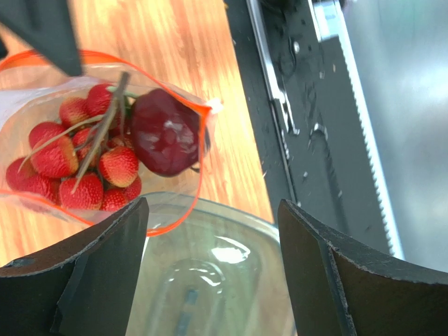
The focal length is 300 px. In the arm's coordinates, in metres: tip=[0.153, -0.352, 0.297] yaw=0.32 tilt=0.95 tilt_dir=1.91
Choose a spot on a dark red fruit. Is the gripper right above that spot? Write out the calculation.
Dark red fruit: pixel (165, 132)
Spot straight below the gripper: (220, 198)
Gap right in the picture ≈ -0.047 m
Gap up in the picture ≈ 0.061 m
Picture right, in the arm's axes = (cos(yaw), sin(yaw)) = (cos(0.32), sin(0.32)) = (0.949, 0.315)
Picture up, in the arm's axes = (-sin(yaw), cos(yaw)) = (-0.315, 0.949)
Move = gap right · picture right + gap up · picture up = -0.047 · (0.949, 0.315) + 0.061 · (-0.315, 0.949) = (-0.064, 0.043) m
Goal = tip + move = (0.153, -0.352) + (-0.064, 0.043) = (0.089, -0.309) m
Length of the move = √((-0.064)² + 0.043²) = 0.077 m
Lined up (within 0.02 m)? 0.077 ≥ 0.02, so no
